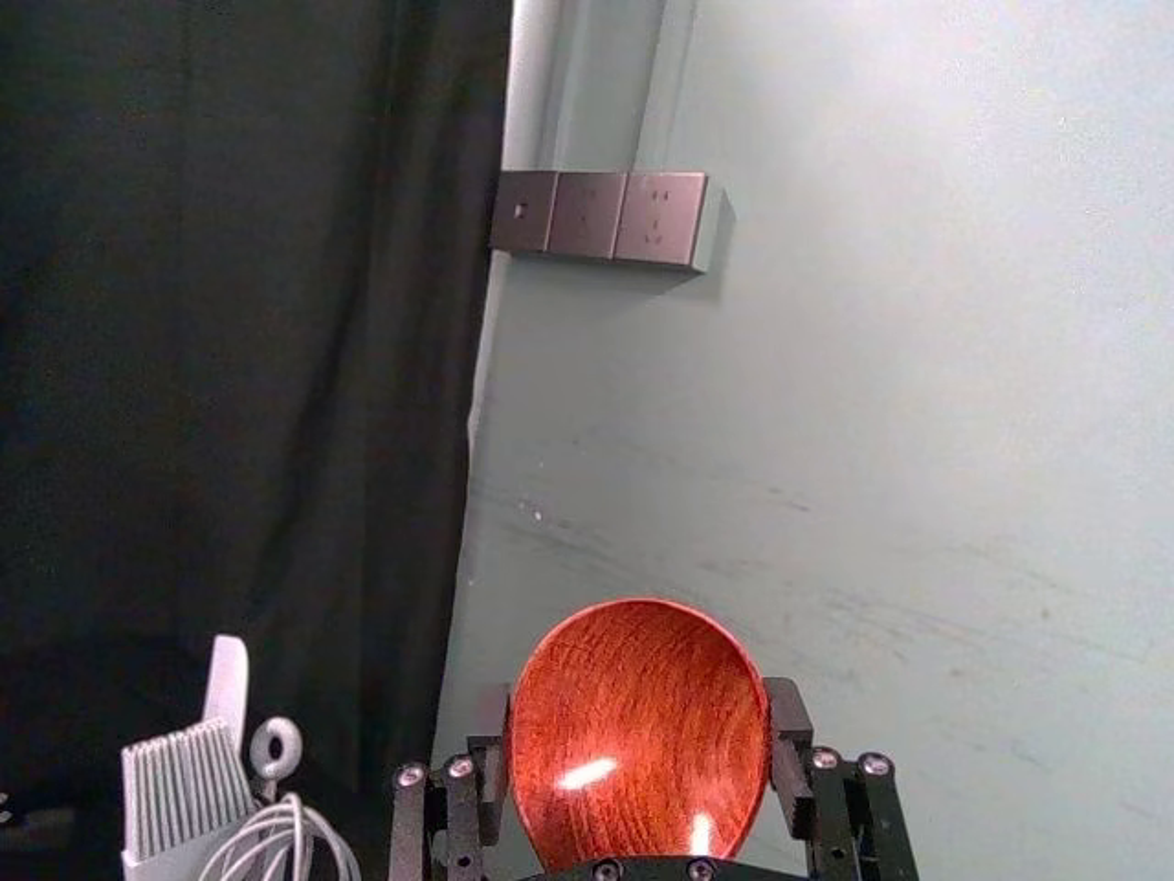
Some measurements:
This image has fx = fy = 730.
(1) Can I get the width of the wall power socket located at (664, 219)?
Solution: 85 mm
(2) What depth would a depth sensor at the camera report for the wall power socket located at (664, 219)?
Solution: 690 mm
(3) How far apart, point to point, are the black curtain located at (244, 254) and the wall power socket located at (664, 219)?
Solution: 415 mm
